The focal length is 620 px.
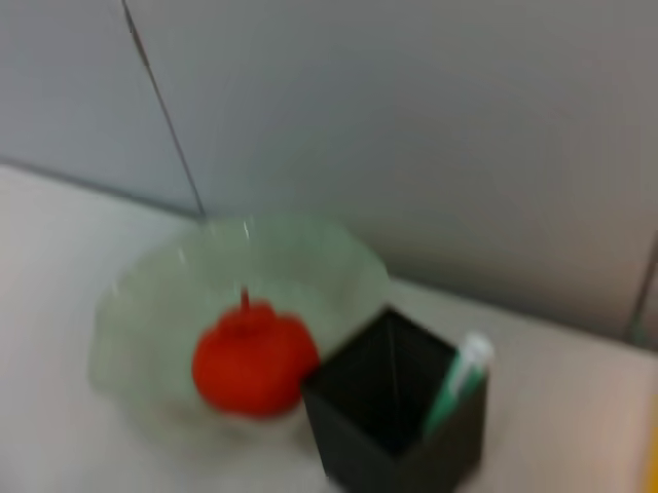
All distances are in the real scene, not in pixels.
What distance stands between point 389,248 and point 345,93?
0.485ft

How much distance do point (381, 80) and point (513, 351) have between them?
0.212 meters

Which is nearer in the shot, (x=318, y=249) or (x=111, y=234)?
(x=318, y=249)

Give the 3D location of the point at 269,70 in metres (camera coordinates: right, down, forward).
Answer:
(-0.048, -0.128, 0.451)

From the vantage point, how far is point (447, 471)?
0.357 metres

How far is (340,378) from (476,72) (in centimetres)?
19.9

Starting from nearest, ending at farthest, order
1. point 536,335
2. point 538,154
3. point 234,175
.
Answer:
point 538,154 → point 536,335 → point 234,175

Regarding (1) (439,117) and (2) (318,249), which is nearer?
(1) (439,117)

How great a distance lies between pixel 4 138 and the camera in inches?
28.13

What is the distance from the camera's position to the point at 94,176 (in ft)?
2.216

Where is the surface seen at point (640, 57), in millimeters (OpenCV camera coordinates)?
(159, -100, 329)

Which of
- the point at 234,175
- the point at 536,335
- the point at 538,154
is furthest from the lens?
the point at 234,175

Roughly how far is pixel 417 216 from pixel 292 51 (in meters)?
0.155

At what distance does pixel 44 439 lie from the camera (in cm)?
44.6

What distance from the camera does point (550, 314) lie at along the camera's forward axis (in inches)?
19.07

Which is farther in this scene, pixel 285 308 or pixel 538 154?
pixel 285 308

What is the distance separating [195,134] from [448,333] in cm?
27.5

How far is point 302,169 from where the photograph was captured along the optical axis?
1.670 ft

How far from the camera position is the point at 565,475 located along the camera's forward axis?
379 mm

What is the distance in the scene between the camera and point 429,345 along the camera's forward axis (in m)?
0.350

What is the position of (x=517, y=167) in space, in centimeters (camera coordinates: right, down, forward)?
(12.0, -5.3, 41.1)

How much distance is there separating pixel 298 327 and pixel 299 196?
148 millimetres

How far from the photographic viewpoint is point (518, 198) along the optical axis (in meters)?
0.429
